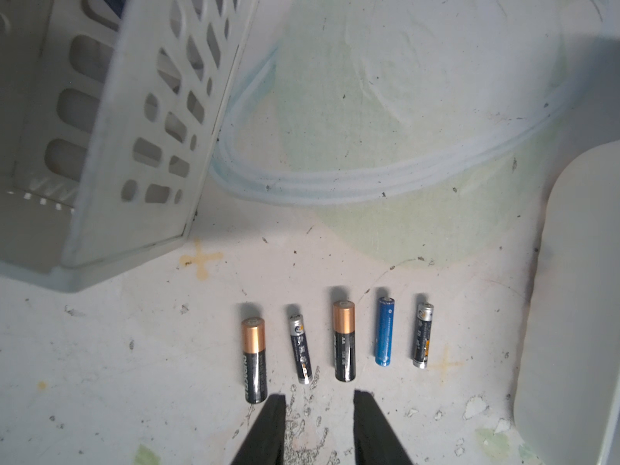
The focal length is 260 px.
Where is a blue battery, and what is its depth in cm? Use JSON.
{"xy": [385, 302], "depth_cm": 16.9}
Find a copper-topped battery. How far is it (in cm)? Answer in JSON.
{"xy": [344, 309], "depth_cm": 16.2}
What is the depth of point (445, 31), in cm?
15.6
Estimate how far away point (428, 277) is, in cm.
18.1
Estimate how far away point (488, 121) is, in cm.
17.0
